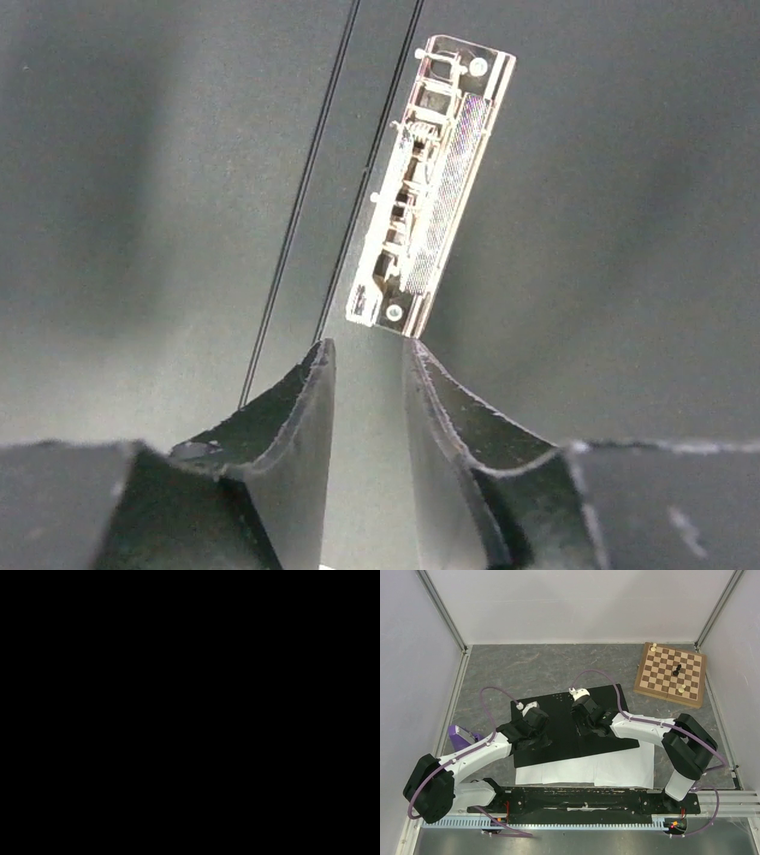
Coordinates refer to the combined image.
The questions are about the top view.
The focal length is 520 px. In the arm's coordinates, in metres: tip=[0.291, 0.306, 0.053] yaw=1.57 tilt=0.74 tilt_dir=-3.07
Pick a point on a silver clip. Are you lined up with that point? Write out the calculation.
Silver clip: pixel (431, 181)
Going straight down, the gripper lands at: (377, 320)
Error right in the image ≈ 0.019 m
Error up in the image ≈ 0.050 m
Image right, in the arm's axes = (cos(yaw), sin(yaw)) = (cos(1.57), sin(1.57)) = (0.001, 1.000)
Image up, in the arm's axes = (-sin(yaw), cos(yaw)) = (-1.000, 0.001)
Move = error right × image right + error up × image up = 0.019 × (0.001, 1.000) + 0.050 × (-1.000, 0.001) = (-0.050, 0.019) m
Target = tip + move = (0.291, 0.306) + (-0.050, 0.019) = (0.241, 0.325) m
Length of the move = √((-0.050)² + 0.019²) = 0.053 m
Lined up (within 0.02 m)? 0.053 ≥ 0.02, so no
